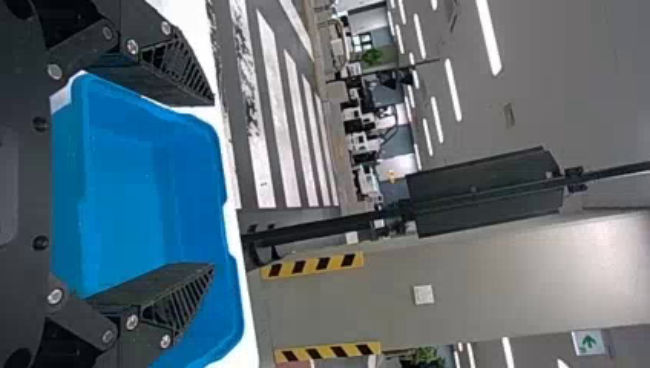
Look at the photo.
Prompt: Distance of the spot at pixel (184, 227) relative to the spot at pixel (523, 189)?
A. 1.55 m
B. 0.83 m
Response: A

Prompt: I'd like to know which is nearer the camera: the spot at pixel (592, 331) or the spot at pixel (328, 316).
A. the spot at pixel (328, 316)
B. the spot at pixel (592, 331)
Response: A

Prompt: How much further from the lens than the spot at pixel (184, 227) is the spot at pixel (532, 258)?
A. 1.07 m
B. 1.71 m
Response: B

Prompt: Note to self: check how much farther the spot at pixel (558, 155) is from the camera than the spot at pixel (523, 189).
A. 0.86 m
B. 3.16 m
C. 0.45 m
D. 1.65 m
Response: D

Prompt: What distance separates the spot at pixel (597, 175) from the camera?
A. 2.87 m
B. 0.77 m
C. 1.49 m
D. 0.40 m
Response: C

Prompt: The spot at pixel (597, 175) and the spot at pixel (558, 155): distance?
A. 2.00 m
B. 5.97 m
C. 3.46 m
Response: A

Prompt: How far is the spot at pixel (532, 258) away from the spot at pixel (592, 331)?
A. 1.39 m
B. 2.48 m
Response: A

